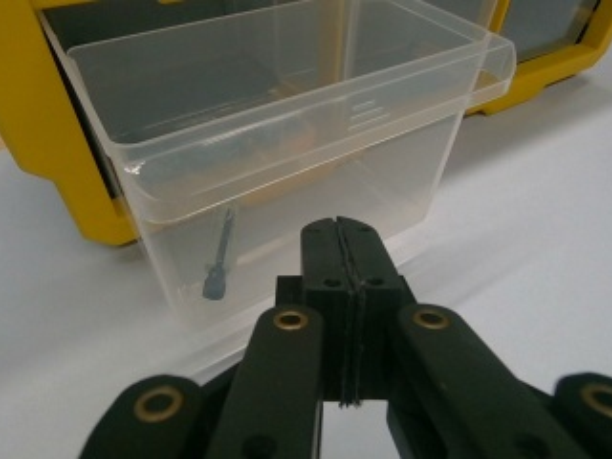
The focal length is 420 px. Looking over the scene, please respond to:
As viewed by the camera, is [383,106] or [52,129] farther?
[52,129]

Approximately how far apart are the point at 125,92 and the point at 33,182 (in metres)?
0.125

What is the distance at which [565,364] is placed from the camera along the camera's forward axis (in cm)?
16.8

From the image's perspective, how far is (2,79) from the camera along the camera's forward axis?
124mm

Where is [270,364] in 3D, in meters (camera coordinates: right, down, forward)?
(-0.005, 0.020, 0.061)

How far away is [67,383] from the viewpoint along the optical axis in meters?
0.154

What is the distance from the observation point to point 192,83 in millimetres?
163

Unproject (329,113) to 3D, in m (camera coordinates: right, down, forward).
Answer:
(0.006, -0.028, 0.100)

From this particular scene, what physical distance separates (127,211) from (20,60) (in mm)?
74

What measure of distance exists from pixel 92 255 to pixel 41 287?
0.026 m

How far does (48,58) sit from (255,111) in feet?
0.277

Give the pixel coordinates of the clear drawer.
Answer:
(287, 144)

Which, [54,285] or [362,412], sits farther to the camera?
[54,285]

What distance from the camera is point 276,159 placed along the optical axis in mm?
96

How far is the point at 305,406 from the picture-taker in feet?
0.178

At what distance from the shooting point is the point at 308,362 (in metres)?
0.062

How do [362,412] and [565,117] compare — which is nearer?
[362,412]

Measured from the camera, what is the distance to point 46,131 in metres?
0.141
